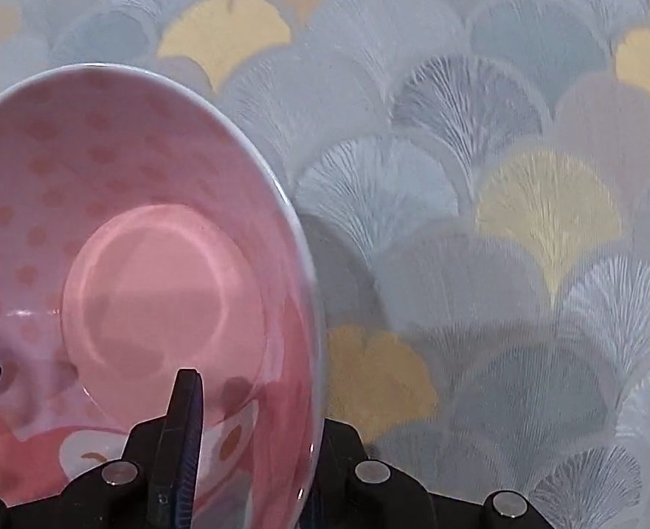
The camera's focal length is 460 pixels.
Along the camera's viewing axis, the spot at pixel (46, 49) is 173 millimeters out.
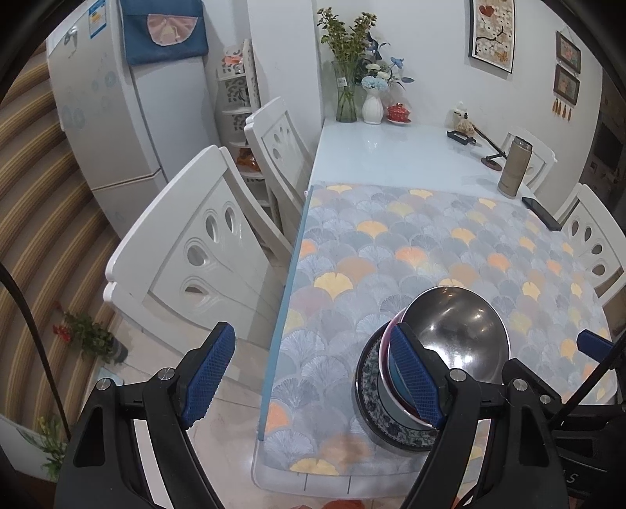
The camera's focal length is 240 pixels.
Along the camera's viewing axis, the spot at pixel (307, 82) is 698 millimeters out.
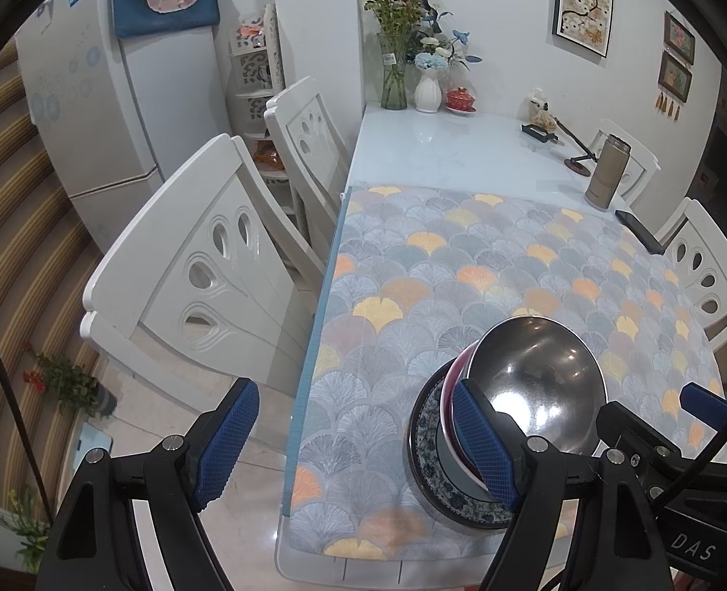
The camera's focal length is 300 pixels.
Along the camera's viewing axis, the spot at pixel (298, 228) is 1086 millimeters out.
